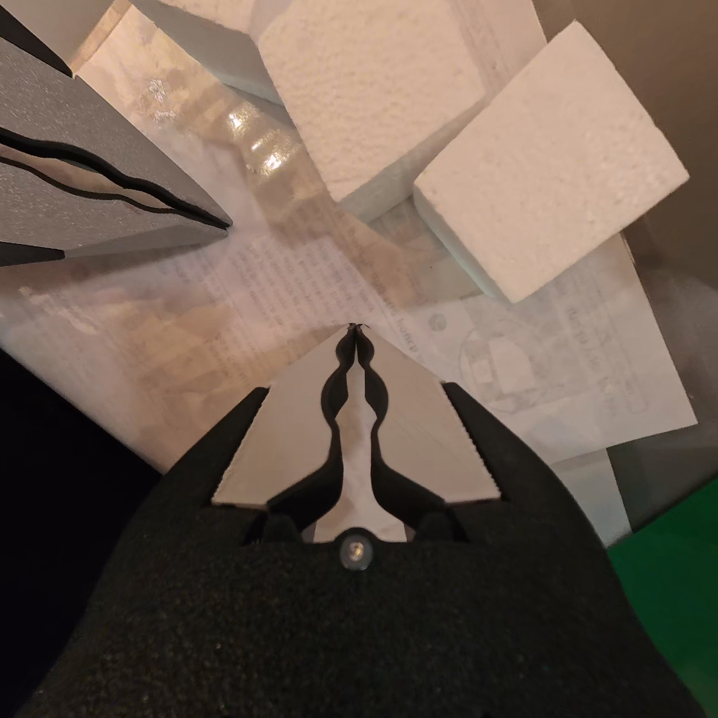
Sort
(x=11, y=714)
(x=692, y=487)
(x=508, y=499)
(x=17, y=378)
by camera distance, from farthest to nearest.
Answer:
(x=17, y=378) > (x=692, y=487) > (x=11, y=714) > (x=508, y=499)

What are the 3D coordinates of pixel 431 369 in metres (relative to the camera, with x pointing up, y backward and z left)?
(-0.005, -0.151, -0.036)

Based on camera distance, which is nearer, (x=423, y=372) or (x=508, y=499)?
(x=508, y=499)

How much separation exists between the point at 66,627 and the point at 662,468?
0.275 meters

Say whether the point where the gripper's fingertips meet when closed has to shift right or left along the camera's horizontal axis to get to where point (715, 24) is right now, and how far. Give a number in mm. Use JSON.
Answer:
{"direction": "right", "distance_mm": 118}

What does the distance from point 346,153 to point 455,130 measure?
0.107ft

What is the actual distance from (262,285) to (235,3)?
94mm

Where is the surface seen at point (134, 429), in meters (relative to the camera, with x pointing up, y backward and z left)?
(-0.042, -0.182, 0.135)

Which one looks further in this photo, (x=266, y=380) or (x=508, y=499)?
(x=266, y=380)

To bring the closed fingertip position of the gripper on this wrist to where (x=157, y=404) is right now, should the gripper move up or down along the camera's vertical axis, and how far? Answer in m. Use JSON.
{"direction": "down", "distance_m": 0.040}

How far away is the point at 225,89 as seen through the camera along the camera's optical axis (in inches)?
5.31

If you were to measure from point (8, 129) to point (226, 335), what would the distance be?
97 mm

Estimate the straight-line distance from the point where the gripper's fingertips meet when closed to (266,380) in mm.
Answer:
58

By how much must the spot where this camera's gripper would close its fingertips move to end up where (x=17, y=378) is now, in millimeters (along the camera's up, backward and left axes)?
(-26, -25, 201)

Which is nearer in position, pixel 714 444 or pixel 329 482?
pixel 329 482

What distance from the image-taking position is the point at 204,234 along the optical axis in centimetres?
14.1

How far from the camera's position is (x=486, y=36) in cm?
11.2

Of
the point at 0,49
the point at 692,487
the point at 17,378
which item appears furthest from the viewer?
the point at 17,378

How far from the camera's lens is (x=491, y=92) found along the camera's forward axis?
11.6 centimetres

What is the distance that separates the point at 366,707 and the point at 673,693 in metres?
0.042

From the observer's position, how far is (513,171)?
8.2 cm

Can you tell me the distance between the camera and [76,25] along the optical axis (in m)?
0.140

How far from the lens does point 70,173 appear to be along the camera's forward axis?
0.506 feet

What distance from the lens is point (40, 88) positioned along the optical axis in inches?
3.71

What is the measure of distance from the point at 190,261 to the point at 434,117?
13.1 cm

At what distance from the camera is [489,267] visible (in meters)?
0.090

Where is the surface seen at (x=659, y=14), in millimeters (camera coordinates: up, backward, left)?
(116, -102, -101)
